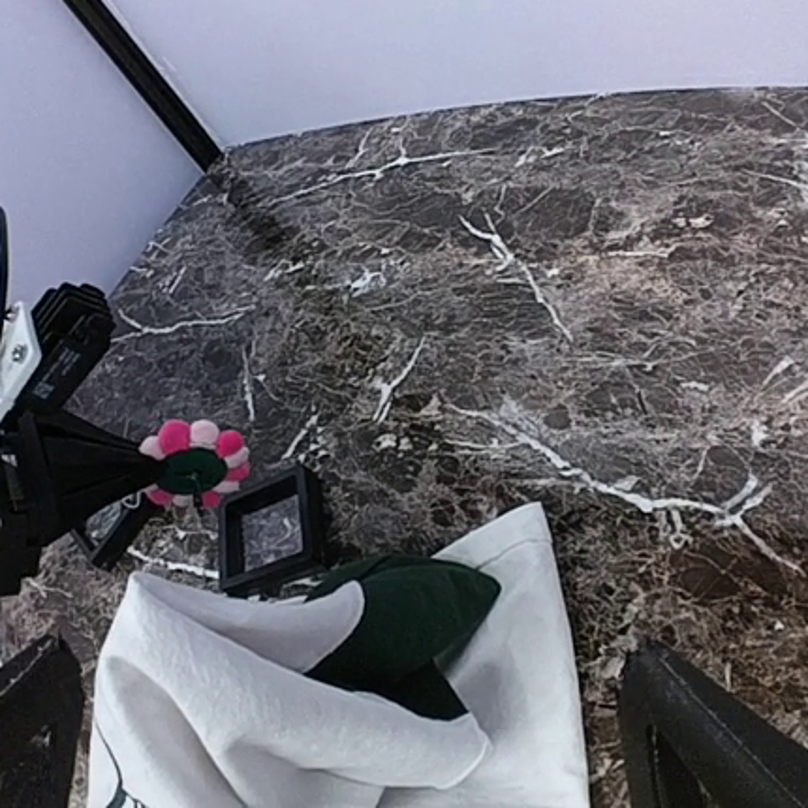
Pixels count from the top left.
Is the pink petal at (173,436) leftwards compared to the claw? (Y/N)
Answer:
Y
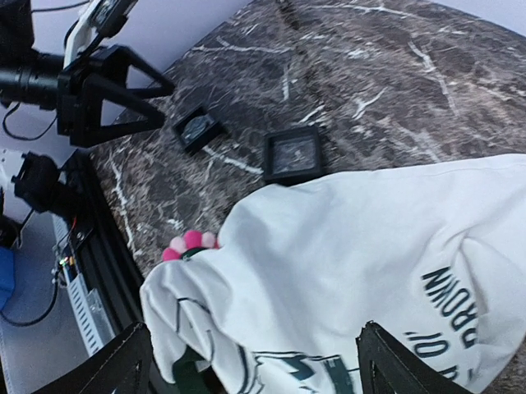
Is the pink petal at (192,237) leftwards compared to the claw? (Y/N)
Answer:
Y
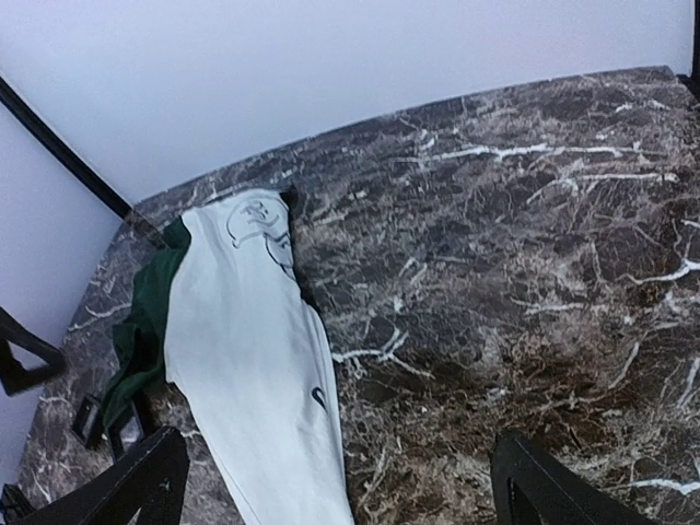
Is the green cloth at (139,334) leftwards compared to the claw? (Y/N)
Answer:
Y
